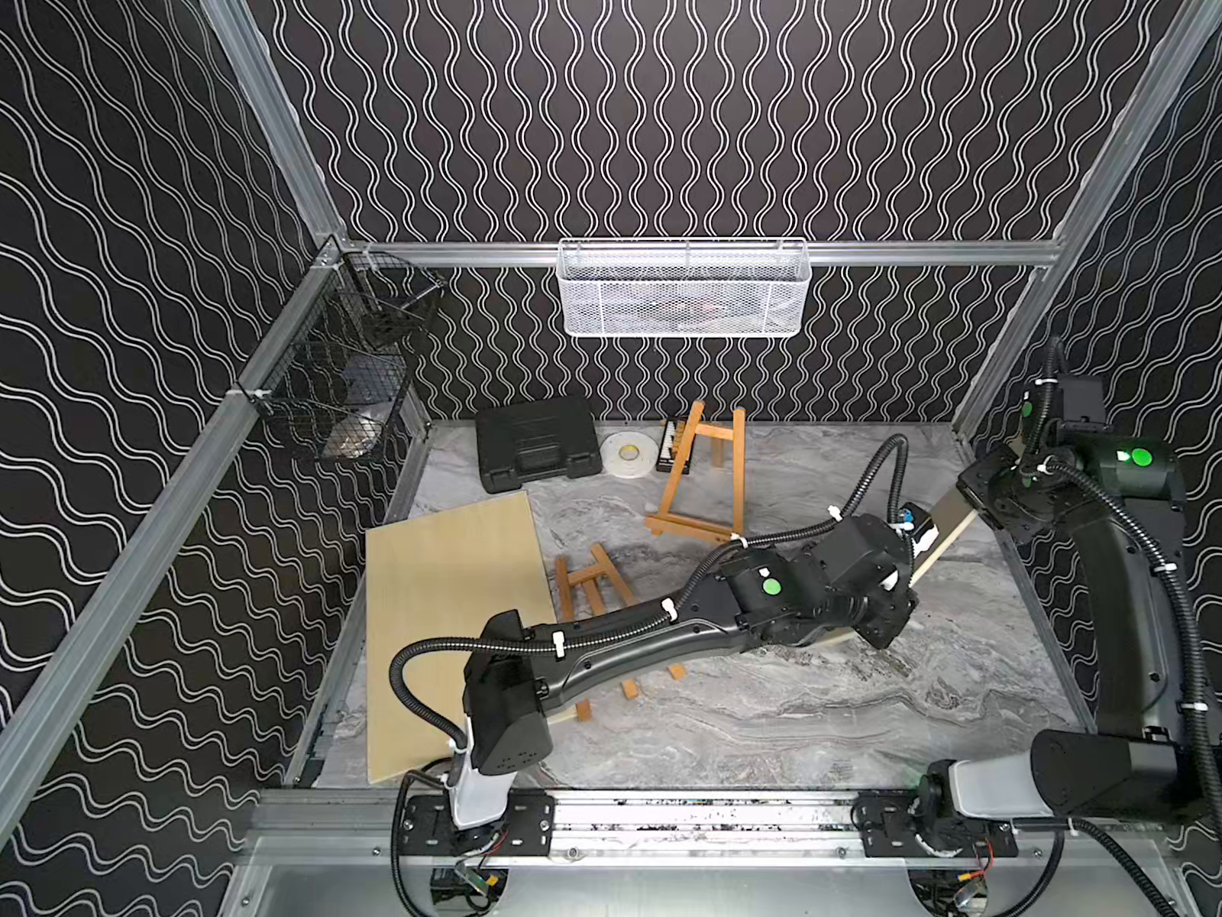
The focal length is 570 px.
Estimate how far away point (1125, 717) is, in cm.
41.4
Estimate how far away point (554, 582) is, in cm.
98.5
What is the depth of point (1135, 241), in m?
0.814
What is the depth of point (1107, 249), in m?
0.872
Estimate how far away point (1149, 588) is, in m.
0.427
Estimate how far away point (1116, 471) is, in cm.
45.8
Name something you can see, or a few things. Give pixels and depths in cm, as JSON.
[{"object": "white tape roll", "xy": [625, 454], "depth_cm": 117.9}, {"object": "small black tray box", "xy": [663, 463], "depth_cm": 114.3}, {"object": "black plastic tool case", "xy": [517, 444], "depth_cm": 112.0}, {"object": "white wire mesh basket", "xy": [712, 282], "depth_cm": 61.1}]
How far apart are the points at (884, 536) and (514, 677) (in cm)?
35.2
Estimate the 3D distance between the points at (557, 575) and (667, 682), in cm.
25.9
